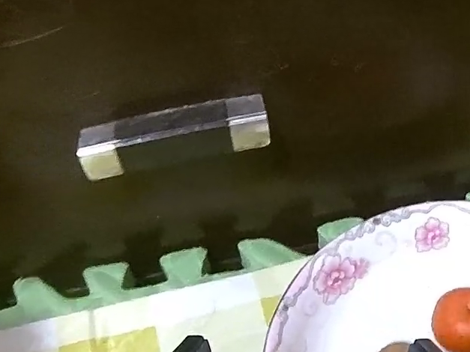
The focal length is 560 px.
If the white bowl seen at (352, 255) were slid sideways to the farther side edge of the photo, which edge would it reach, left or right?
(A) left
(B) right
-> A
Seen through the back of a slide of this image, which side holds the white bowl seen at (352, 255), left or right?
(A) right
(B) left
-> B
